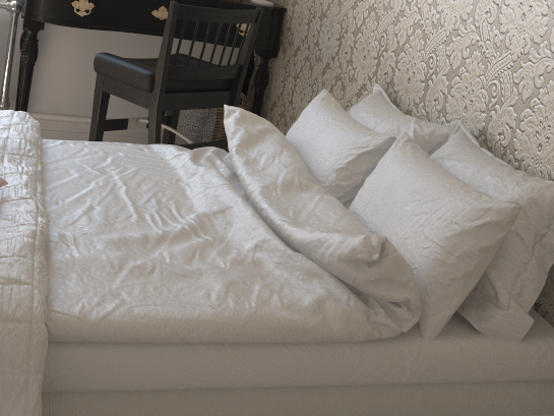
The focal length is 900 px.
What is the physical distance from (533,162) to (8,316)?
1.24m

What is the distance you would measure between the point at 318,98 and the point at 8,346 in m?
1.50

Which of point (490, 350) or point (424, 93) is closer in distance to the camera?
point (490, 350)

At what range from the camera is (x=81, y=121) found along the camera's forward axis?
4191 mm

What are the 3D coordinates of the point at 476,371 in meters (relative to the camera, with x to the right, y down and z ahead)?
(0.41, 0.33, 1.89)

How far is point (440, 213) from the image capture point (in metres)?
1.91

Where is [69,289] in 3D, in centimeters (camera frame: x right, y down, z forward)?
(-37, 14, 169)

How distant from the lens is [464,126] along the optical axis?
7.67 ft

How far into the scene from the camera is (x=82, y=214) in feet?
6.77

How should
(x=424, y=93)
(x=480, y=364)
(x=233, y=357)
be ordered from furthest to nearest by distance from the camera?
(x=424, y=93) > (x=480, y=364) > (x=233, y=357)

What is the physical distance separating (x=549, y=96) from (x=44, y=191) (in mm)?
1213

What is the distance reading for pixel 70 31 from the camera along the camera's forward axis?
405cm

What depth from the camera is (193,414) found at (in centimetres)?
171

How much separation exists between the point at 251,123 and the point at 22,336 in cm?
127

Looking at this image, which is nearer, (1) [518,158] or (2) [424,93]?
(1) [518,158]

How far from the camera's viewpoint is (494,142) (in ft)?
7.51

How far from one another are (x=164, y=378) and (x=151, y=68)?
71.3 inches

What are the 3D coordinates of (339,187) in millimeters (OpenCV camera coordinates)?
(164, -54, 2392)

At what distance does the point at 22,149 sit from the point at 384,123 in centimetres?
98

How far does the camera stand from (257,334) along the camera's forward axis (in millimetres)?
1702

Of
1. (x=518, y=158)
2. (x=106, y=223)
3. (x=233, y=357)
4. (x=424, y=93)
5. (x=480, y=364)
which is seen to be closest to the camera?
(x=233, y=357)

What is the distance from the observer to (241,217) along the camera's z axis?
2.10 metres

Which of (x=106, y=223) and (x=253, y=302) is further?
(x=106, y=223)
